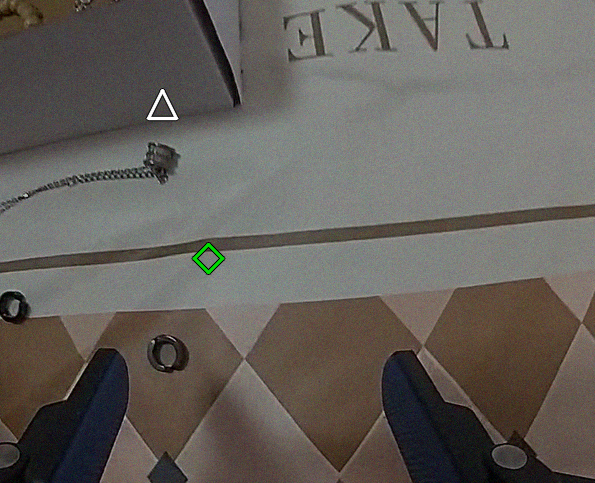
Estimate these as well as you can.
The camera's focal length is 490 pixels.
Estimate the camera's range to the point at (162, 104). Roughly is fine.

178 millimeters.

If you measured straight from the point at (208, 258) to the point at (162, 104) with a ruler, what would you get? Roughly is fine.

62 millimeters.

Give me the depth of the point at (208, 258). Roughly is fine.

173 millimeters.

